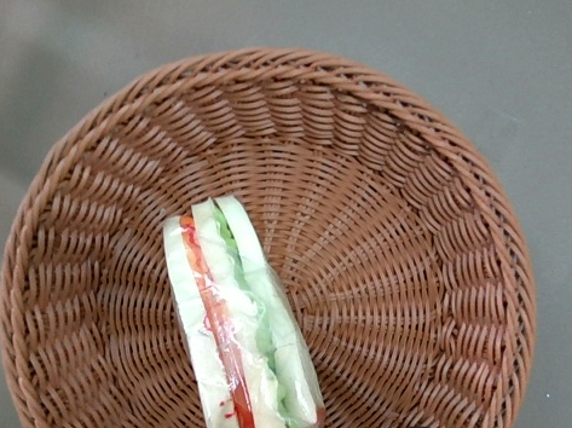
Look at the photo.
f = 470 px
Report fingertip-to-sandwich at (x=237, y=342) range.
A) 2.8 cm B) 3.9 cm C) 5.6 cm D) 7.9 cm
C
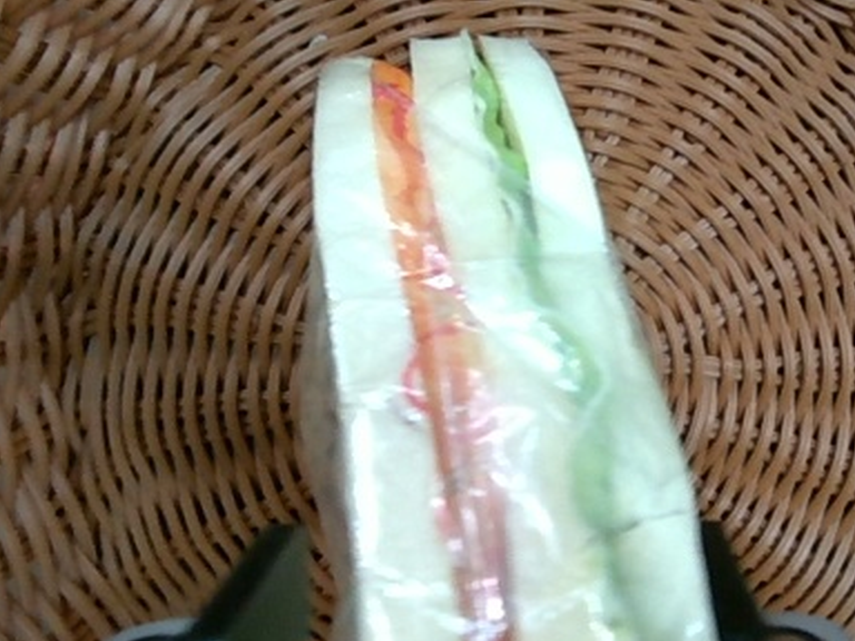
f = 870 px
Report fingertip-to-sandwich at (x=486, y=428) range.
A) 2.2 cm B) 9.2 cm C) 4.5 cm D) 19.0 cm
C
